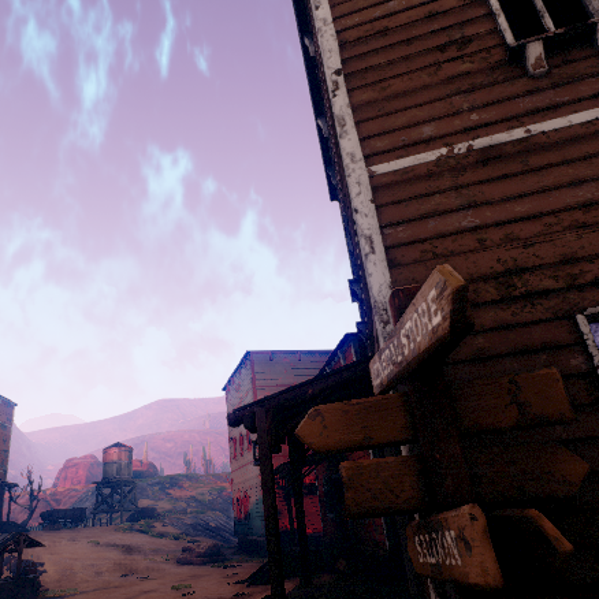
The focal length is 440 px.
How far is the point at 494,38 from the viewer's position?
4571mm

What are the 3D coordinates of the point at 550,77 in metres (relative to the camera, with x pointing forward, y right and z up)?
(4.27, 2.16, 1.90)

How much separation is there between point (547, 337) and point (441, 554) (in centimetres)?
201

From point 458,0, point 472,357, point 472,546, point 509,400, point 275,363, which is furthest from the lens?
point 275,363

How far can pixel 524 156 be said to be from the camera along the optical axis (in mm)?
3990

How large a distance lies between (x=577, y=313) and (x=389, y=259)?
1.40 metres

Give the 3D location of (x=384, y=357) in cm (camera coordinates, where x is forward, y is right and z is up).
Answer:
(267, 50, -36)

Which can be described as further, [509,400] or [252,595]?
[252,595]

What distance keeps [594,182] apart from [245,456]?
25.1 m

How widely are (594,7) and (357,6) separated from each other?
2.19 m

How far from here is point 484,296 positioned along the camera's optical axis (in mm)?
3530

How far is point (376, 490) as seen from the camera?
2.15 meters

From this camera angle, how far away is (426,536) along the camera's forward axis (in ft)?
6.92

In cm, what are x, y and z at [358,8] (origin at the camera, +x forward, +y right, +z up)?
(512, 60, 307)

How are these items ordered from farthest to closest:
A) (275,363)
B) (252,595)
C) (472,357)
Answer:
(275,363) > (252,595) > (472,357)

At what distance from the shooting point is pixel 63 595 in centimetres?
1464

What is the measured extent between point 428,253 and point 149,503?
4960cm

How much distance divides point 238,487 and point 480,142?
27.4m

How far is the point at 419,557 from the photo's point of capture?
7.46 ft

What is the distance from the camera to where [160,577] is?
56.3 feet

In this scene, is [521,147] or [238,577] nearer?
[521,147]

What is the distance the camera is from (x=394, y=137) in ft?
14.2
